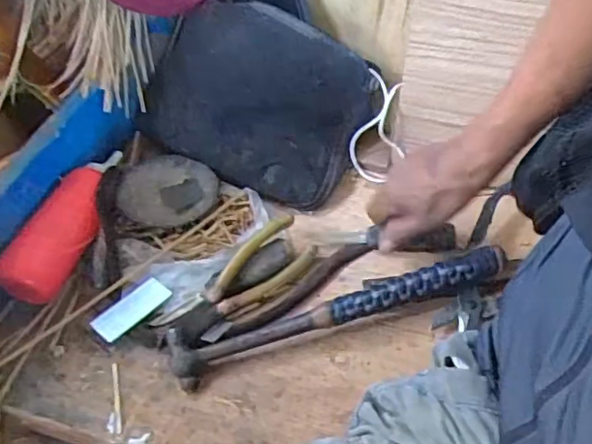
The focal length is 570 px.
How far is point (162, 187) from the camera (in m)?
0.574
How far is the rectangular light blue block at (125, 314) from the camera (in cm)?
52.0
